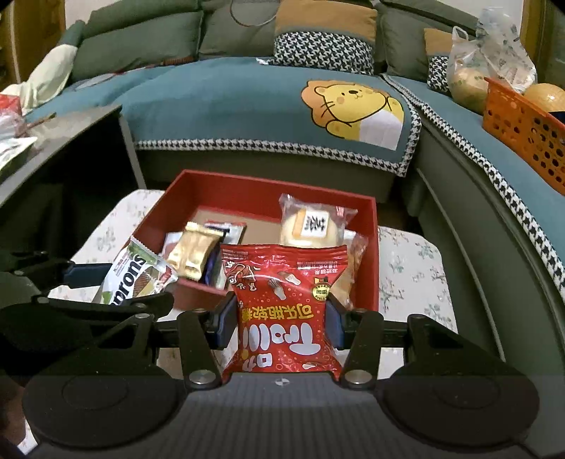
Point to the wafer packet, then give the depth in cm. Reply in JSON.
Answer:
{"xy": [136, 275], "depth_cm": 18.0}

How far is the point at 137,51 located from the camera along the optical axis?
85.2 cm

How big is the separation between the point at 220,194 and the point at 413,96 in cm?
58.6

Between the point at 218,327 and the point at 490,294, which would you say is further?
the point at 490,294

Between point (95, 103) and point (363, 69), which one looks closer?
point (95, 103)

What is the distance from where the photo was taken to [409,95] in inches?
23.50

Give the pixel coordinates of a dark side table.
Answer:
(60,141)

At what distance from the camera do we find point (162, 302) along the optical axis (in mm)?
158

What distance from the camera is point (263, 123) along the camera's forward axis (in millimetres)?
521

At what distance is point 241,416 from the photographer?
4.3 cm

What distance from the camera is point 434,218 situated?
534mm

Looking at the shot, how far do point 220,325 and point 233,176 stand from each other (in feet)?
0.955

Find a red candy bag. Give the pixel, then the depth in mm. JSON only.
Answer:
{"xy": [286, 304], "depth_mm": 132}

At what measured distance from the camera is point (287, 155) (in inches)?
22.47

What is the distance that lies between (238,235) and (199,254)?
0.081 metres

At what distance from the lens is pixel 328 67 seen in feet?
2.289

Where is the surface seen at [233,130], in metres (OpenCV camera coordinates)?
(-0.104, -0.236, 0.533)

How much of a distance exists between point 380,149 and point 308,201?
28.5cm

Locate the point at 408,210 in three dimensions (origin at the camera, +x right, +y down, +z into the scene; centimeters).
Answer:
(34.2, -7.8, 65.6)

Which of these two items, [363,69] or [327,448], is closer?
[327,448]
